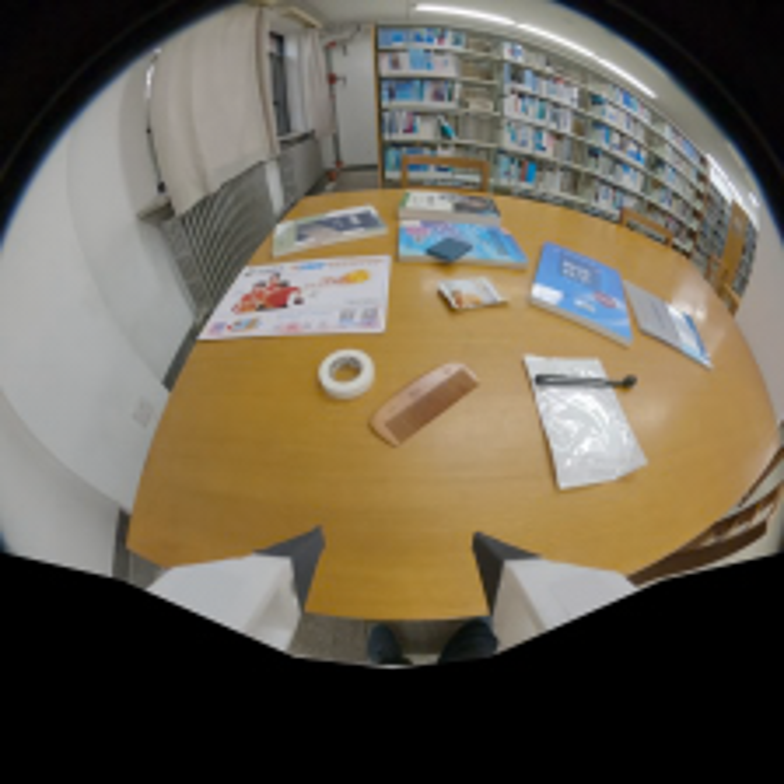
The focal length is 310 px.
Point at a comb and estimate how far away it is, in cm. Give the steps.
Location: (435, 393)
Endpoints: (412, 386), (433, 414)
Span in pixels = √((433 − 412)² + (414 − 386)²) = 35 px
True span ≈ 4.1 cm
Depth = focal length × true span ÷ span in pixels = 310 × 4.1 ÷ 35 = 36.3 cm
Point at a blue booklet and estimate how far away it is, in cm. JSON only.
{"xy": [589, 292], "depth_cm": 47.5}
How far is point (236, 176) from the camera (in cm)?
133.6
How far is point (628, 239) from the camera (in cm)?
73.7
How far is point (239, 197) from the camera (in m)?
1.468
